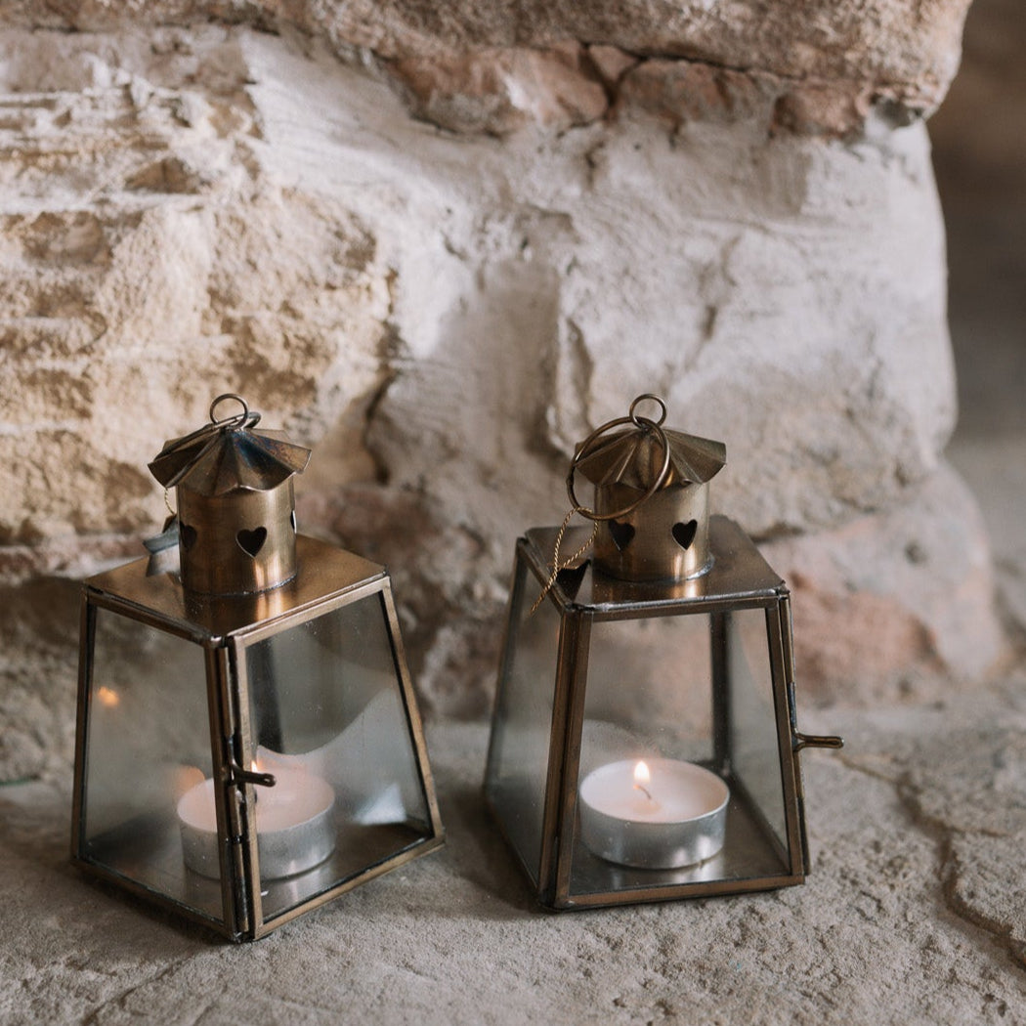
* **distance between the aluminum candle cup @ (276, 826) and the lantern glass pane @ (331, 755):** 0.022 m
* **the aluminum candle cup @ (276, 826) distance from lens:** 0.486 m
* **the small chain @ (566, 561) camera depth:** 0.493 m
